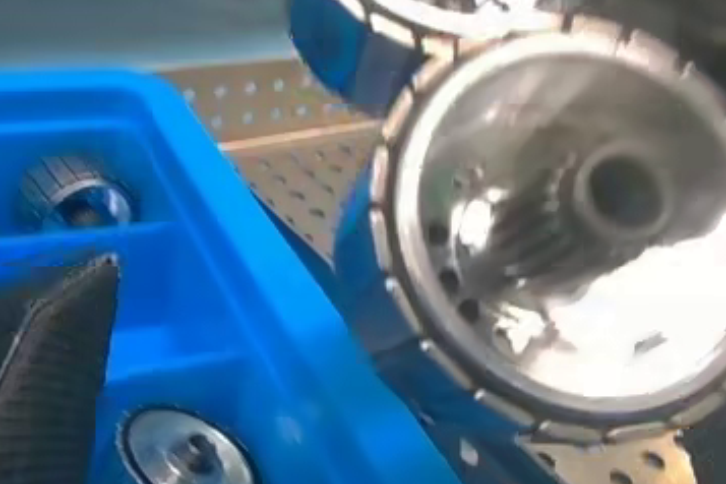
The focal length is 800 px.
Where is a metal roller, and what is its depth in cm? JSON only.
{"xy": [560, 247], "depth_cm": 7.3}
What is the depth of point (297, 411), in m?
0.166
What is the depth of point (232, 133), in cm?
36.1
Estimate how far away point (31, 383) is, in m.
0.074
